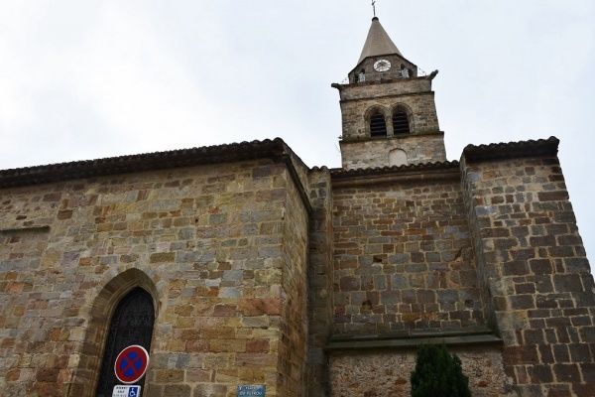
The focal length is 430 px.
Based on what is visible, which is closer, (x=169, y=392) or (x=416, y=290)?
(x=169, y=392)

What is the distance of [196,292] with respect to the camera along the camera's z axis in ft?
19.5

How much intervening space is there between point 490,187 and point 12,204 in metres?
8.67

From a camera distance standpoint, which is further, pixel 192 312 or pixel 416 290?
pixel 416 290

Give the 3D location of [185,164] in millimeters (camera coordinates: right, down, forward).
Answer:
(-1853, -568, 7160)

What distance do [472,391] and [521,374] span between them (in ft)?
2.34

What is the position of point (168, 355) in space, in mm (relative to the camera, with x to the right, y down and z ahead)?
(-1684, 2045, 5609)

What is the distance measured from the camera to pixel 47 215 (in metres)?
7.57

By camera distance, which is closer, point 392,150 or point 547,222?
point 547,222

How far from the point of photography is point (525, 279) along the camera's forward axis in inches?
262

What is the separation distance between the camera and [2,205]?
8.02 m

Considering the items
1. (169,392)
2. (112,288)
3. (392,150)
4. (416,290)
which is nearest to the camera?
(169,392)

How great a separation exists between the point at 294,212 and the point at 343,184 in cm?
236

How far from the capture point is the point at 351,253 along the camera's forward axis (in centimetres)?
825

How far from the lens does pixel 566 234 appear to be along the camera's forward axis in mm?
6941

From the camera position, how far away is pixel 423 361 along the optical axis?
230 inches

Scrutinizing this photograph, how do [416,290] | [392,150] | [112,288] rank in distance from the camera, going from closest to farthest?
[112,288] → [416,290] → [392,150]

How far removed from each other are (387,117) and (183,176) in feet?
35.0

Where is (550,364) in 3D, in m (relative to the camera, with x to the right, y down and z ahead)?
(3.57, 2.34, 6.07)

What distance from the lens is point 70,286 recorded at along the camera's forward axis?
21.3ft

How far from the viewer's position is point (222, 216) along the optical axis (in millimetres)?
6527

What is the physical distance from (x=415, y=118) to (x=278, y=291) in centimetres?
1180

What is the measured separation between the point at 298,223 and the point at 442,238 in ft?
9.37
